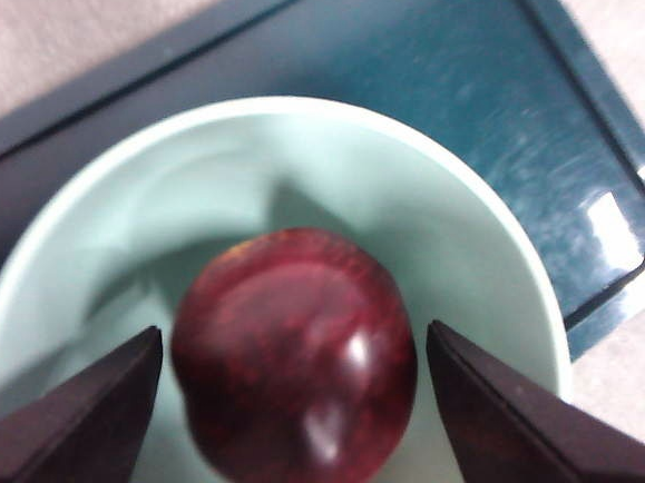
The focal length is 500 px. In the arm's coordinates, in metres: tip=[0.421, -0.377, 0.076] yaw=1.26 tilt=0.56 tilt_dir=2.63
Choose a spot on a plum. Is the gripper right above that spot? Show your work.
Plum: pixel (295, 353)
Where the gripper would land: (301, 338)
Error right in the image ≈ -0.005 m
Error up in the image ≈ -0.002 m
Image right, in the arm's axes = (cos(yaw), sin(yaw)) = (cos(1.26), sin(1.26)) = (0.306, 0.952)
Image up, in the arm's axes = (-sin(yaw), cos(yaw)) = (-0.952, 0.306)
Move = error right × image right + error up × image up = -0.005 × (0.306, 0.952) + (-0.002) × (-0.952, 0.306) = (0.000, -0.005) m
New position = tip + move = (0.421, -0.377) + (0.000, -0.005) = (0.421, -0.382) m
Length of the move = √(0.000² + (-0.005)²) = 0.005 m
Lined up (within 0.02 m)? 0.005 < 0.02, so yes
